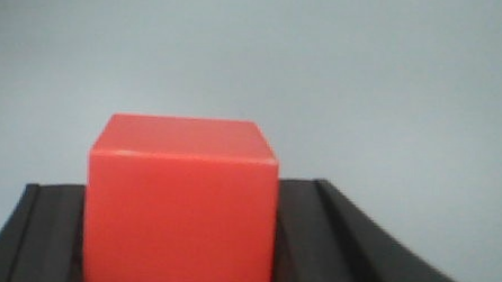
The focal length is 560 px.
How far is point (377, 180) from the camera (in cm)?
122.0
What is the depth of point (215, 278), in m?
0.10
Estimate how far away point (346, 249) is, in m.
0.09
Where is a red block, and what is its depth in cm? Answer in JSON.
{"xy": [181, 191], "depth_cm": 9.7}
